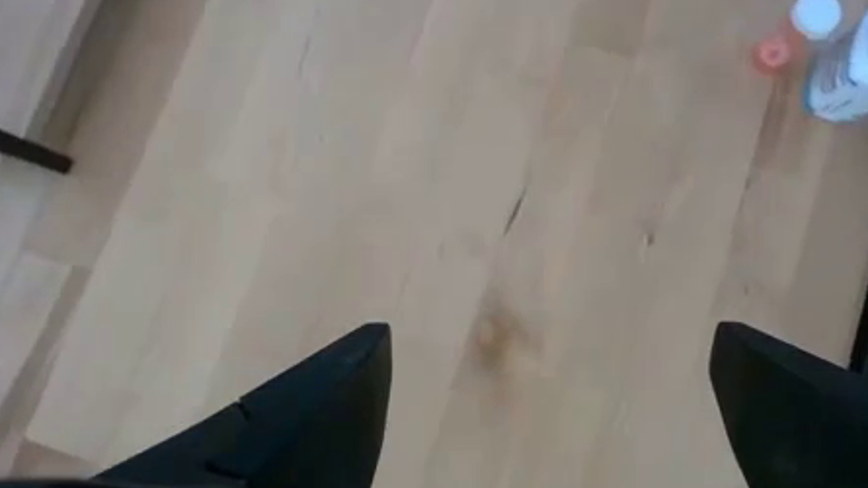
**Should an alarm that triggers when the small bottle located at (812, 20) is left of the gripper in the camera view stay silent?**
yes

**If the robot kept only the right half of the image, would the small bottle located at (812, 20) still be visible?**
yes

